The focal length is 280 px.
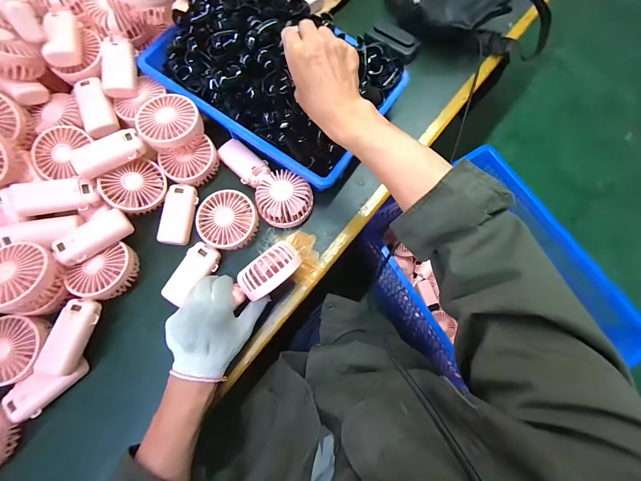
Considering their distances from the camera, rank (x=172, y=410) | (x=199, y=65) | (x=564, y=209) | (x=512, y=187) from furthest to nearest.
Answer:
(x=564, y=209) > (x=512, y=187) > (x=199, y=65) > (x=172, y=410)

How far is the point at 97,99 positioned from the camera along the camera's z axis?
0.436 m

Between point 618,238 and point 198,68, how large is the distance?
5.242 feet

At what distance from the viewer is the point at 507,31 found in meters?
0.561

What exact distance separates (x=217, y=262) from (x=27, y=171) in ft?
1.024

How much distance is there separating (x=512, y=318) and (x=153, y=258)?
0.482 metres

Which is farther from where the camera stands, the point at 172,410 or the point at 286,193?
the point at 286,193

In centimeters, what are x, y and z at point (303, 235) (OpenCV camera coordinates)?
(-2.7, -0.7, 44.3)

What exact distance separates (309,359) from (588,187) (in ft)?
4.817

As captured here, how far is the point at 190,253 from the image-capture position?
41.3 cm

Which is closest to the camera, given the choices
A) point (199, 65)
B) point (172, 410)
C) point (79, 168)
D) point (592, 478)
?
point (592, 478)

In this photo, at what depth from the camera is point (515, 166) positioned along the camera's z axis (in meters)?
1.211

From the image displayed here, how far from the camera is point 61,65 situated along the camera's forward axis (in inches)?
16.37

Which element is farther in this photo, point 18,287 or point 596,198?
point 596,198

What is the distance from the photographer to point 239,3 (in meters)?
0.431

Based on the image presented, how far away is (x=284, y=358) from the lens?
0.465 meters

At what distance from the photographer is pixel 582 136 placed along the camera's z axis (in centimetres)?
129.7

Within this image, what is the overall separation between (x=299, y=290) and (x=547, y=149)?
140.0 cm

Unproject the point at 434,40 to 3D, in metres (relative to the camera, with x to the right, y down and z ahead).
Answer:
(0.217, -0.380, 0.538)

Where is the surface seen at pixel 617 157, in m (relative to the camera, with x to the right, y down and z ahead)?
(1.323, -0.368, 1.263)

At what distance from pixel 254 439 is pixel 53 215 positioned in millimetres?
469

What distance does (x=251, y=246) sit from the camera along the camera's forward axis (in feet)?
1.458

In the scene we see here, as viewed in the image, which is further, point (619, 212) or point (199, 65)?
point (619, 212)
